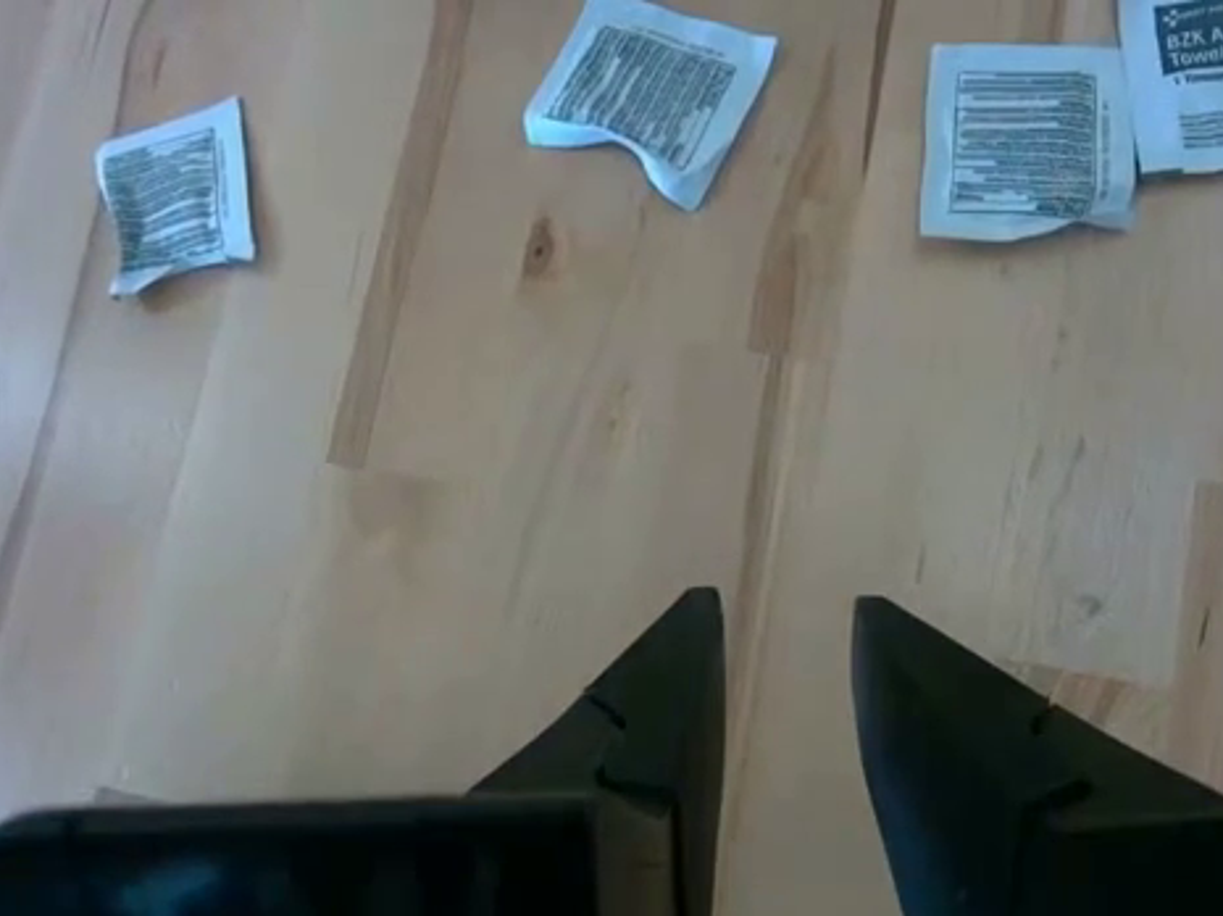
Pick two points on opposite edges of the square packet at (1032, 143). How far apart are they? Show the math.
Real size ≈ 5.0 cm
Opposite edges: (927, 143), (1132, 143)
Size in the image = 1132 − 927 = 205 px
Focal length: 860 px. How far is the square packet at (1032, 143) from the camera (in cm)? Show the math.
Depth = focal length × real size ÷ size in the image = 860 × 5.0 ÷ 205 = 21.0 cm
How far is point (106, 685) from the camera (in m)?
0.231
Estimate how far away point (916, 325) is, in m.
0.211
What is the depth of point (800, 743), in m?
0.201
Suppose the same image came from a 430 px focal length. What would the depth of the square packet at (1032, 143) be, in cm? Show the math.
Depth = focal length × real size ÷ size in the image = 430 × 5.0 ÷ 205 = 10.5 cm
